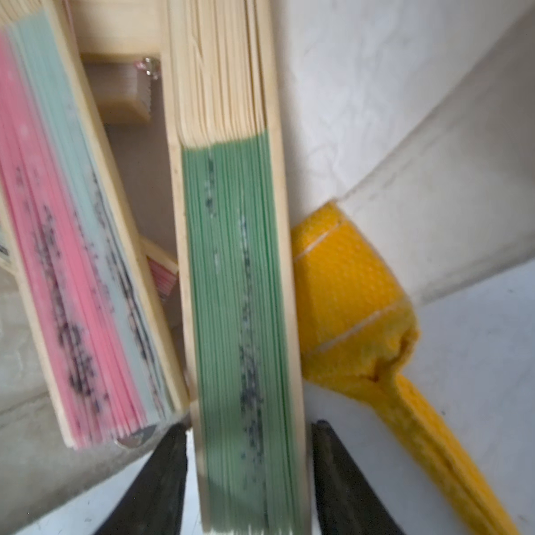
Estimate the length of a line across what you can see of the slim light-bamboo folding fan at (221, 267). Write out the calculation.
Real size ≈ 2.9 cm
Edge pixels: (181, 271), (290, 262)
Apparent size = √((290 - 181)² + (271 - 262)²) = 109 px
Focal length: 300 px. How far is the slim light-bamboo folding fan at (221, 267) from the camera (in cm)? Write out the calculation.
Depth = focal length · real size / apparent size = 300 · 2.9 / 109 = 8.0 cm
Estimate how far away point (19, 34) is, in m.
0.076
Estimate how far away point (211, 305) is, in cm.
7.9
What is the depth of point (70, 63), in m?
0.076
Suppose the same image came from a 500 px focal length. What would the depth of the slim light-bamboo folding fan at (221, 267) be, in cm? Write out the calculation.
Depth = focal length · real size / apparent size = 500 · 2.9 / 109 = 13.3 cm
